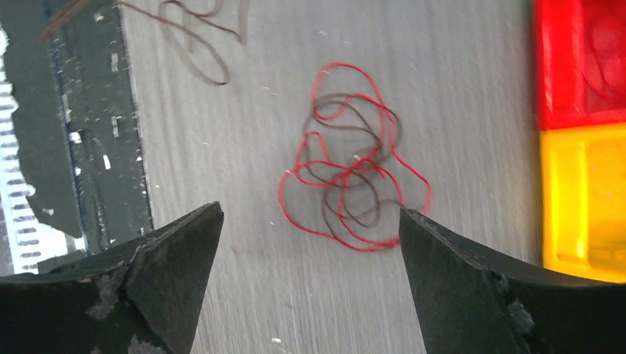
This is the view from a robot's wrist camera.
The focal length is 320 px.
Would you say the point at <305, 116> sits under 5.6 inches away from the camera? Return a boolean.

False

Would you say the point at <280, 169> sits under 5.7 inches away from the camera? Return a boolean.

False

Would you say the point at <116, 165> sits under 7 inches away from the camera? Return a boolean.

False

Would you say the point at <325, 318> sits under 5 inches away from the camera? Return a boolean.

False

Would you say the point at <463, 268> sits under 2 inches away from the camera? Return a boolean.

False

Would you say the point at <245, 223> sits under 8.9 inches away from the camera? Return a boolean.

False

